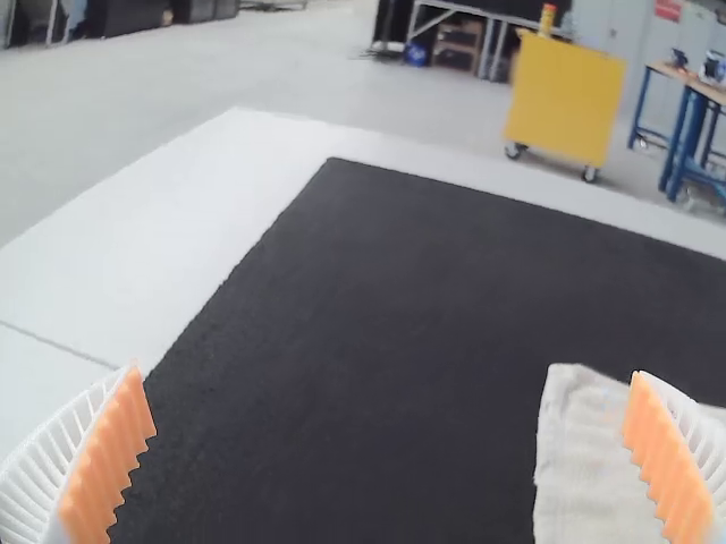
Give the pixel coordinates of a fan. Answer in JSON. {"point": null}
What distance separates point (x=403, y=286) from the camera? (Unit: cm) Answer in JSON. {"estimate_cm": 58.8}
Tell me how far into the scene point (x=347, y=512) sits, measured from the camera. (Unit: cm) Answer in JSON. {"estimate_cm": 33.4}
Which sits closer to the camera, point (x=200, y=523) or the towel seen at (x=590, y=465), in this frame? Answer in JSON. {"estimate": "point (x=200, y=523)"}
